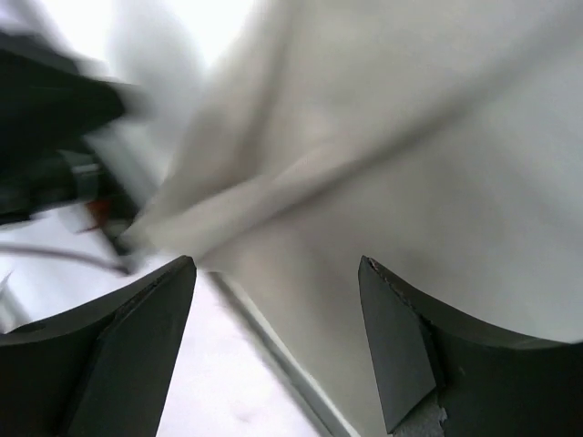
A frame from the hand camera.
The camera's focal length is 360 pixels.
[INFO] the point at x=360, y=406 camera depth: 29 cm
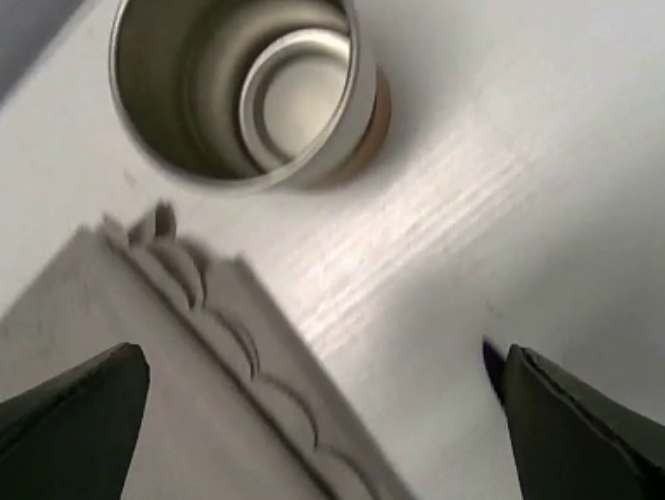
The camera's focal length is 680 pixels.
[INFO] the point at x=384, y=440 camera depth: 27 cm
